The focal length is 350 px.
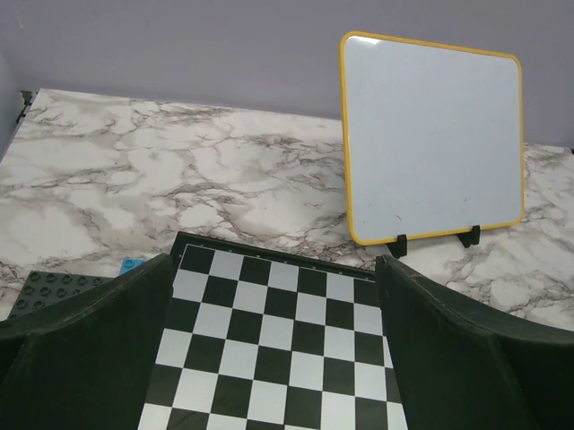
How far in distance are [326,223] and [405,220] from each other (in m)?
0.113

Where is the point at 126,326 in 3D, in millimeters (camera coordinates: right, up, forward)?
(-49, -32, 105)

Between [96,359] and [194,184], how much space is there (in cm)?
44.9

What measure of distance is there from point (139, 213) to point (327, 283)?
0.266 meters

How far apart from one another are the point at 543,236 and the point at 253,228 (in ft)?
1.697

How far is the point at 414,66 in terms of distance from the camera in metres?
0.487

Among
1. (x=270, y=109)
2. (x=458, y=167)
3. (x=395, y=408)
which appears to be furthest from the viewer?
(x=270, y=109)

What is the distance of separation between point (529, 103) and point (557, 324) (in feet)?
1.516

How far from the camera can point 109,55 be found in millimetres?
554

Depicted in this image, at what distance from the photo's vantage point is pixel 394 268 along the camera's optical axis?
12.7 centimetres

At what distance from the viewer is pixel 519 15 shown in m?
0.567

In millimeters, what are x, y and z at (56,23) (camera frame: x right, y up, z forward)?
(-339, 286, 507)

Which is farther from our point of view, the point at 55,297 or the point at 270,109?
the point at 270,109

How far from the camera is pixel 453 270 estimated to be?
525 millimetres

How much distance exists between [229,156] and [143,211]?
6.56 inches

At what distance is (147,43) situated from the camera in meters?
0.544

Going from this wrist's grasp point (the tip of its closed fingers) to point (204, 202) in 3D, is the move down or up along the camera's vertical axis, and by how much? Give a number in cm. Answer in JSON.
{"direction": "up", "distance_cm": 4.2}

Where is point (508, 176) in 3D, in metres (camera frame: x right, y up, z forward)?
(0.362, 0.072, 0.576)

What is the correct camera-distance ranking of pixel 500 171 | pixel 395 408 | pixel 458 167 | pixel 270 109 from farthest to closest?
1. pixel 270 109
2. pixel 500 171
3. pixel 458 167
4. pixel 395 408

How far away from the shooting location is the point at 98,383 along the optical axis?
90 mm

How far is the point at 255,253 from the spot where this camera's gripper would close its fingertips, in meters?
0.299

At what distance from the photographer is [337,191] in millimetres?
574

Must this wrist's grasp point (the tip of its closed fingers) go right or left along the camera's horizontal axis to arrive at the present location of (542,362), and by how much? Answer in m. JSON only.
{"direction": "right", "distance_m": 0.043}

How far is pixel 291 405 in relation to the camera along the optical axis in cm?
34.7

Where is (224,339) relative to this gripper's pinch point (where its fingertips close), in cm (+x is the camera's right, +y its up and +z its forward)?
(-6.3, -10.9, 22.4)

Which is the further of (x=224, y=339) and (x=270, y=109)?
(x=270, y=109)

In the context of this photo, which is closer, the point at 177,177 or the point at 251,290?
the point at 251,290
